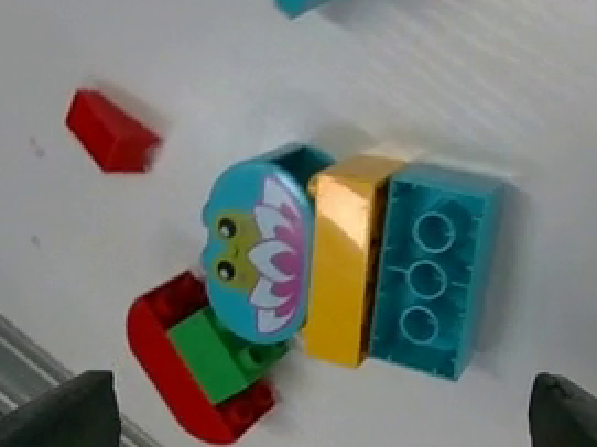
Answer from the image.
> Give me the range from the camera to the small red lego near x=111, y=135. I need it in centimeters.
31.0 cm.
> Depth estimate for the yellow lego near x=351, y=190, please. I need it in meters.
0.263 m.
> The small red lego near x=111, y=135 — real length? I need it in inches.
1.4 in.
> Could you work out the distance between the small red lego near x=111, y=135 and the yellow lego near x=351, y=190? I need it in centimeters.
10.1 cm.
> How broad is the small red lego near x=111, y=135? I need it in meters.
0.021 m.
